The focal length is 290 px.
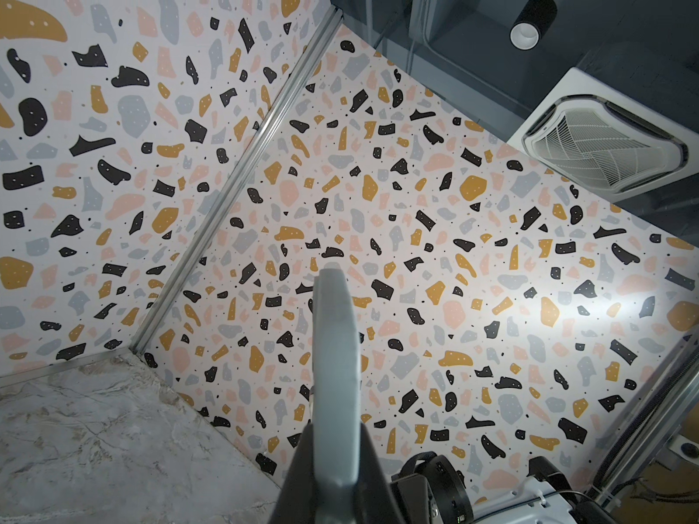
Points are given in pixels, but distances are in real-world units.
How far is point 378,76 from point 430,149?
217 millimetres

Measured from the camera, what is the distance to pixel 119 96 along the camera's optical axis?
1.381ft

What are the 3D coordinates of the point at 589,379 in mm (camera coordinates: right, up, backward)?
(529, -245, -674)

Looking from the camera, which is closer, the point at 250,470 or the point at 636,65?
the point at 250,470

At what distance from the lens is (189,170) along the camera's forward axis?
60.5cm

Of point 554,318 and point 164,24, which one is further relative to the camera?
point 554,318

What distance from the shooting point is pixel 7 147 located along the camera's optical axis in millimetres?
336

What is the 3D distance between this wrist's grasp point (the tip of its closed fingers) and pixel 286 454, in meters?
0.75

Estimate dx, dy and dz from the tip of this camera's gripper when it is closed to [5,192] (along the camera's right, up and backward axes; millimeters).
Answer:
(-436, 140, -263)

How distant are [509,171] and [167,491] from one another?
0.95 m

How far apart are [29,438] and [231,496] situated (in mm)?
339

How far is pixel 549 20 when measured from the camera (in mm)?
1633

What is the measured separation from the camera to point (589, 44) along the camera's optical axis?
7.836 feet

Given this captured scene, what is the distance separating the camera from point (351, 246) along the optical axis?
75.1cm

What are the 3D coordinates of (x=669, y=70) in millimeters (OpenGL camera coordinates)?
(1761, 986, -1800)

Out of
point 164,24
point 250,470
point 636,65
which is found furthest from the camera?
point 636,65

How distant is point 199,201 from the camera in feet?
2.25

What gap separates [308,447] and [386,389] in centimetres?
68.8

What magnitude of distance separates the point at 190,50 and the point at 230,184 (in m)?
0.29

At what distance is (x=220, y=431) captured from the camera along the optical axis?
71.9 centimetres

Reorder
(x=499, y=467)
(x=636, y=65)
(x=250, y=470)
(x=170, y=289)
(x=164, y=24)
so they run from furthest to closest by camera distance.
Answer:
(x=636, y=65), (x=170, y=289), (x=499, y=467), (x=250, y=470), (x=164, y=24)

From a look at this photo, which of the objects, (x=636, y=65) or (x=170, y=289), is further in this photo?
(x=636, y=65)

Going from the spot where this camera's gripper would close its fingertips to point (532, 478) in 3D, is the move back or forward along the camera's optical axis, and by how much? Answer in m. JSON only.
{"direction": "forward", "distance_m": 0.265}

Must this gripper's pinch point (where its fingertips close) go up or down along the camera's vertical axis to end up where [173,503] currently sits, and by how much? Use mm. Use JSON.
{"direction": "down", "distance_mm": 324}

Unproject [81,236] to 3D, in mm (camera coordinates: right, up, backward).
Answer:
(-453, 41, -468)

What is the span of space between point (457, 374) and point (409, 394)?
0.12 m

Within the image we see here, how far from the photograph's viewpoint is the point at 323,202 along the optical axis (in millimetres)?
758
